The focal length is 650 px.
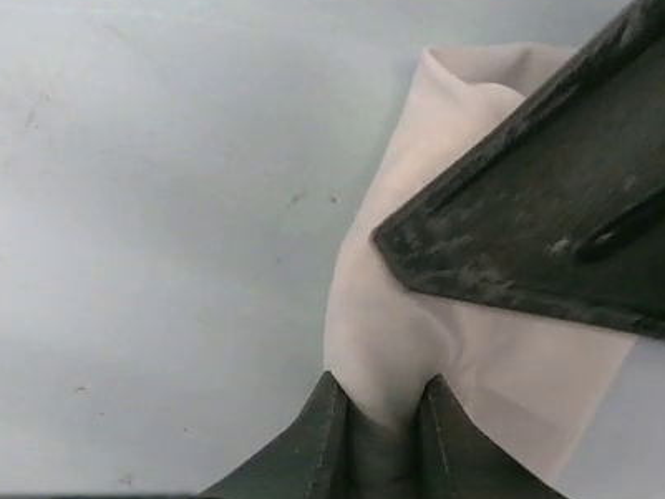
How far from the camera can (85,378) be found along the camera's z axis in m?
0.141

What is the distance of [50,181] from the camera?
13.2 cm

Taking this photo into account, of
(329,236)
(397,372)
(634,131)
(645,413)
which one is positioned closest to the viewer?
(634,131)

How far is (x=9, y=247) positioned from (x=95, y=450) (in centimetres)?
4.7

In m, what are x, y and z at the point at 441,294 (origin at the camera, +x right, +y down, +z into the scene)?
(0.019, 0.008, 0.112)

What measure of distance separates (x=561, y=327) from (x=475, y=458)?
74mm

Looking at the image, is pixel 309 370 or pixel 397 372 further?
pixel 309 370

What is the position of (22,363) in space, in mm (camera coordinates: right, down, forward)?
(-64, 24, 137)

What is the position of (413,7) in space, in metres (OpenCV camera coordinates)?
(0.017, -0.050, 0.139)

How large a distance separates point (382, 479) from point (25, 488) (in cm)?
8.0

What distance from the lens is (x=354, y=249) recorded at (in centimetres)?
12.8

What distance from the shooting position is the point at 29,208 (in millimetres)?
132

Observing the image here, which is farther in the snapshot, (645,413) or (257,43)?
(645,413)

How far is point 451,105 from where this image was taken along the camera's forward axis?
0.134m

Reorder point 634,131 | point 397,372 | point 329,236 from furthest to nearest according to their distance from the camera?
point 329,236, point 397,372, point 634,131

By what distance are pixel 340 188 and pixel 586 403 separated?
0.279 feet

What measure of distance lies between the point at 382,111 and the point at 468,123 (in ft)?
0.064

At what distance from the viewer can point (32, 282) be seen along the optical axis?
5.30 inches

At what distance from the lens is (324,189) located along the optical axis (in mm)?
143

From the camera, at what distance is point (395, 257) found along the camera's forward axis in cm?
11.5

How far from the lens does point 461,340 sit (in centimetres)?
13.8

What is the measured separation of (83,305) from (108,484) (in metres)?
0.043

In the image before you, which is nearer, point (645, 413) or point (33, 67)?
point (33, 67)
